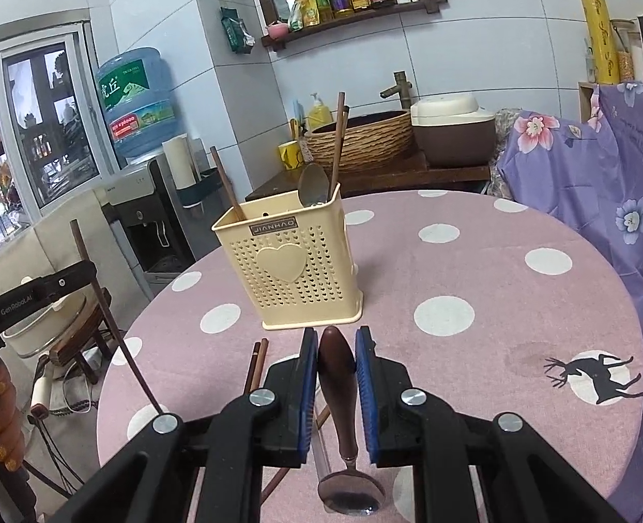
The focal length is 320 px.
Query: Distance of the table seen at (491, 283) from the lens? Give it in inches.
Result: Looks like 14.4 in.
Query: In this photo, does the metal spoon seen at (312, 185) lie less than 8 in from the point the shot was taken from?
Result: No.
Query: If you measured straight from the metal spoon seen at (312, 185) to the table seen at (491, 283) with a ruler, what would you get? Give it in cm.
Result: Roughly 25.7 cm in a straight line.
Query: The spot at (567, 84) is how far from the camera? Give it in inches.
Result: Roughly 32.4 in from the viewpoint.
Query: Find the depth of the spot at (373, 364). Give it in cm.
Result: The spot at (373, 364) sits about 9.2 cm away.
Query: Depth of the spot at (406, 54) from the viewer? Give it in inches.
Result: About 40.3 in from the camera.
